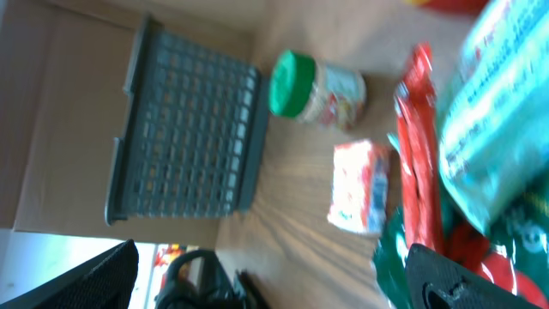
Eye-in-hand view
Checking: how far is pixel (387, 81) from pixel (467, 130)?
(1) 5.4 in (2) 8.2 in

(1)

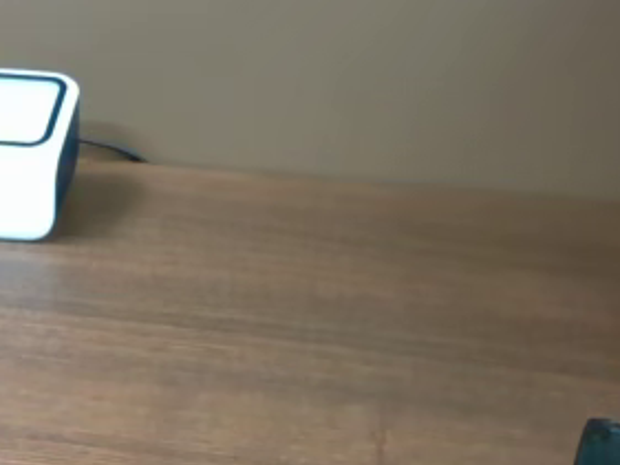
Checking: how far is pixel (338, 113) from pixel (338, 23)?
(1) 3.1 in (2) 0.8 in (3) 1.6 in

(1)

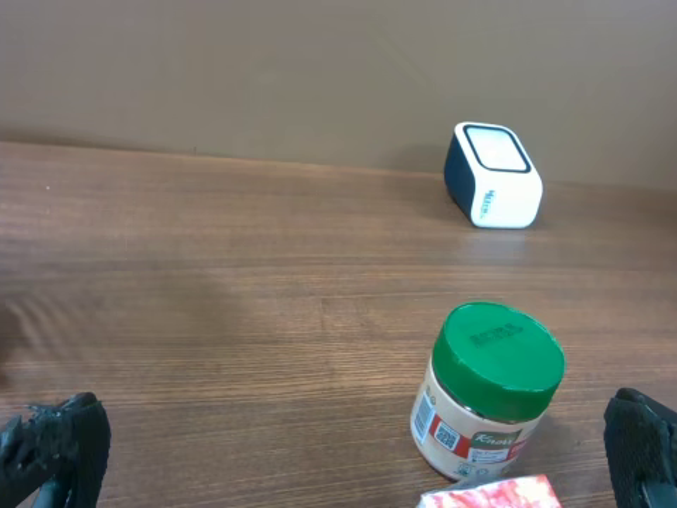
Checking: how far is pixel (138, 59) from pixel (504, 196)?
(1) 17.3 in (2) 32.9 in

(1)

